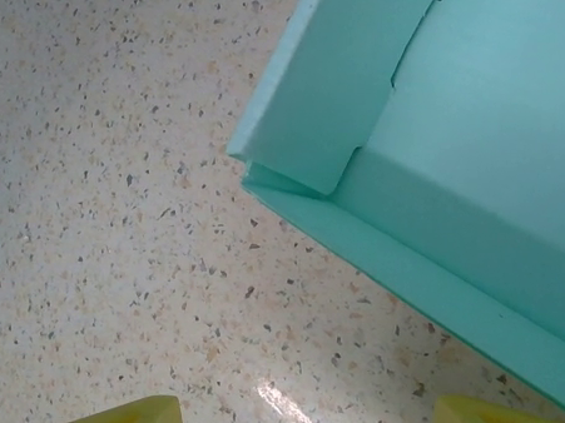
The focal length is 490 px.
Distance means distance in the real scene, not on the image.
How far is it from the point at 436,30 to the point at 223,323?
10.7cm

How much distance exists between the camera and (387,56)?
130 mm

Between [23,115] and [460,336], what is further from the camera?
[23,115]

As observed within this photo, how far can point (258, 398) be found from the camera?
0.14 m

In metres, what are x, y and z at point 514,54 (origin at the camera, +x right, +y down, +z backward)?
(0.058, -0.039, -0.122)

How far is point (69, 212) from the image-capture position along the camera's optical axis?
0.21m

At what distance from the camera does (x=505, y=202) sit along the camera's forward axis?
0.12m

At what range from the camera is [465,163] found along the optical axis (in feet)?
0.41

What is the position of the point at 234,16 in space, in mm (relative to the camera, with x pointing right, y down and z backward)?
(-17, -68, -177)

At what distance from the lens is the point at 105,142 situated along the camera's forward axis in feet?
0.67

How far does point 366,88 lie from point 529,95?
1.56 inches

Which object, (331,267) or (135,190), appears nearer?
(331,267)

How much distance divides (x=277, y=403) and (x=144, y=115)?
0.391ft

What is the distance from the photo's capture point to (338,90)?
0.397ft

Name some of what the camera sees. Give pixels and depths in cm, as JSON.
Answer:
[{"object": "paper box", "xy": [523, 120], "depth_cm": 11.8}]

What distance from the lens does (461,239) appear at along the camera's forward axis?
120mm

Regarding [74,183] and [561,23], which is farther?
[74,183]

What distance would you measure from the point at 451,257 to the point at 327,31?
6.1 centimetres
